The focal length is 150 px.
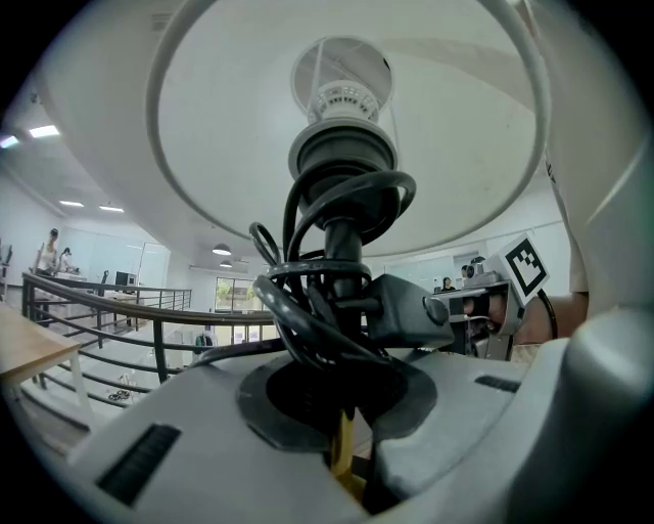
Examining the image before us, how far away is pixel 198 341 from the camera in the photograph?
19.550ft
